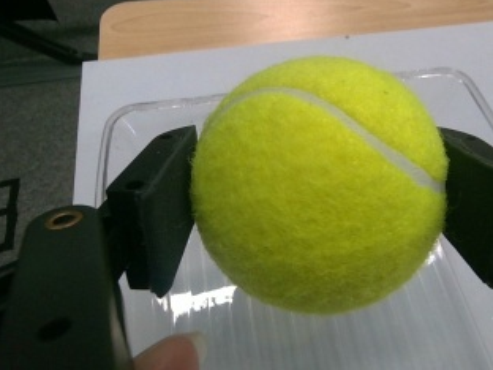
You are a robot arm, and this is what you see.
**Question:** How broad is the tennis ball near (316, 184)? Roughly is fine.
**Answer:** 7 cm

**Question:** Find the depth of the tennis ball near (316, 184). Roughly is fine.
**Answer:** 8 cm

